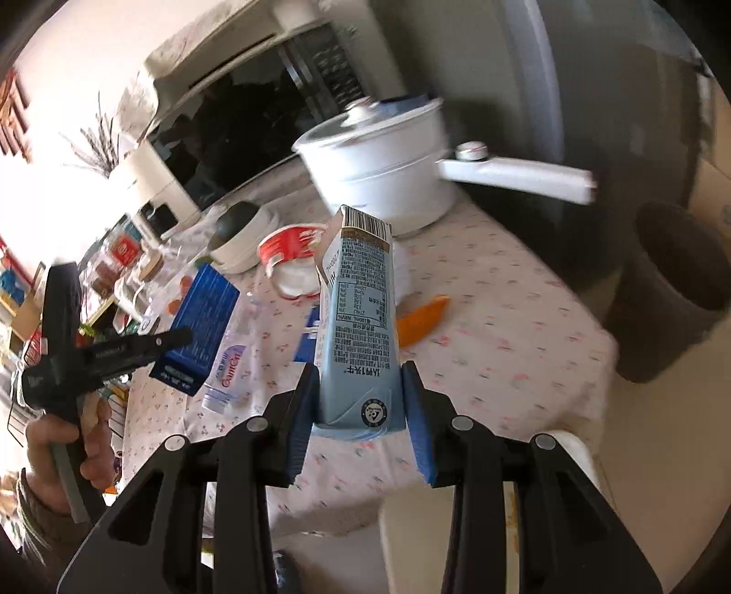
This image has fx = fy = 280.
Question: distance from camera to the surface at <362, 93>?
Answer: 44.9 cm.

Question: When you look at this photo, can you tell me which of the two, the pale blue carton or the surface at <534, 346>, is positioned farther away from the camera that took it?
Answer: The surface at <534, 346>.

